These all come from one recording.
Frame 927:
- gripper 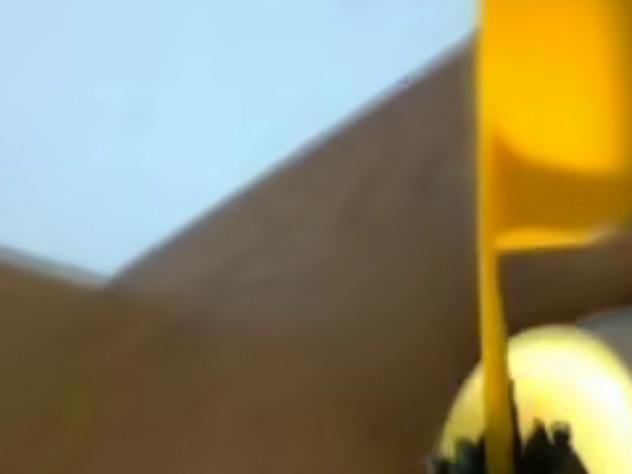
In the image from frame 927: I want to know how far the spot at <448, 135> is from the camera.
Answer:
Roughly 60.7 cm from the viewpoint.
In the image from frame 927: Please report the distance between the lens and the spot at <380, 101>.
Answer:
Somewhere near 70.4 cm.
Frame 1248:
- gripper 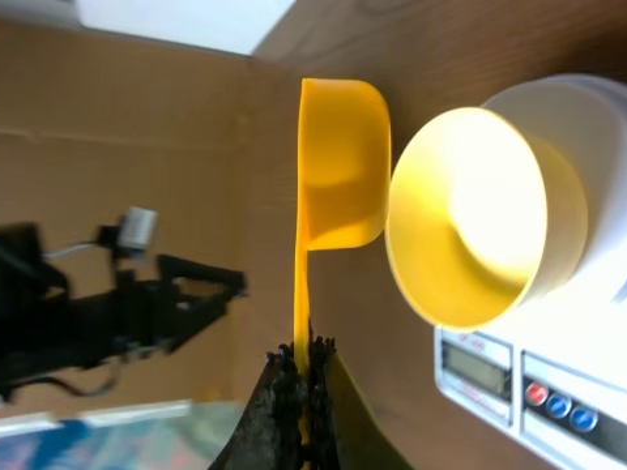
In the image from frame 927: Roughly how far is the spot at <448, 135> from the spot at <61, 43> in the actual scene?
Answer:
approx 30.6 cm
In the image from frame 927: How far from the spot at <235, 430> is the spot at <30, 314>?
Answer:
That's roughly 42.6 cm.
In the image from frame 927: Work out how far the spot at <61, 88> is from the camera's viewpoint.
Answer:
It's 75.2 cm away.
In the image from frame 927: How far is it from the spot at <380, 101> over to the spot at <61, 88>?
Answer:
The distance is about 26.2 cm.
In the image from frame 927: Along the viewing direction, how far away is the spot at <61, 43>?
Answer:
It's about 69.4 cm away.
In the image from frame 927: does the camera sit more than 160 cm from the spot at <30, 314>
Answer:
nope
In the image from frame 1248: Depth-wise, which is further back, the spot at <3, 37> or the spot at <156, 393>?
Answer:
Farther: the spot at <156, 393>
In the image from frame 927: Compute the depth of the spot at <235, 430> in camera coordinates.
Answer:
72.9 cm or so.
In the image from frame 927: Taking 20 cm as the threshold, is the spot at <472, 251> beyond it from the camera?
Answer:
yep
